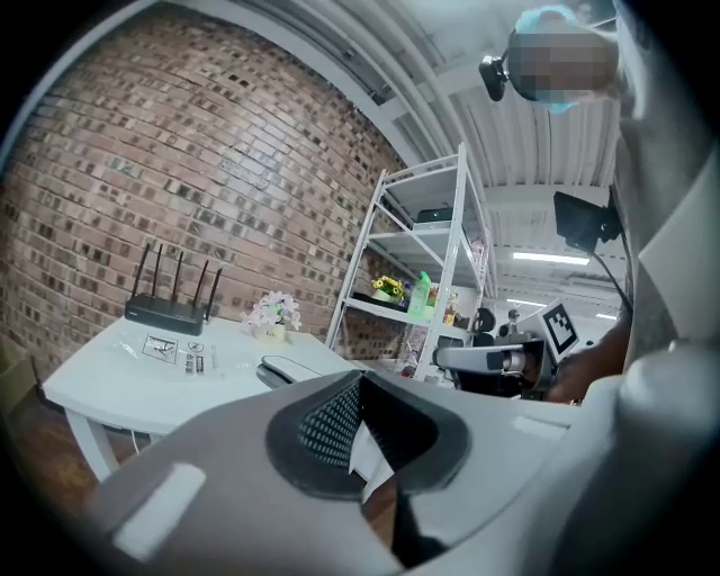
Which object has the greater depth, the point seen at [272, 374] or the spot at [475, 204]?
The more distant is the spot at [475, 204].
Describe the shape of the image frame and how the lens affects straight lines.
The view is rounded with dark corners, and the wide-angle lens makes straight lines look curved.
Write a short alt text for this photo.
A fisheye view of a room with a brick wall, a white table holding a black router and flowers, and a white metal shelf.
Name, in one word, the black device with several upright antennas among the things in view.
Router
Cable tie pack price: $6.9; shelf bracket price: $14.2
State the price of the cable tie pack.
The cable tie pack costs $6.9.
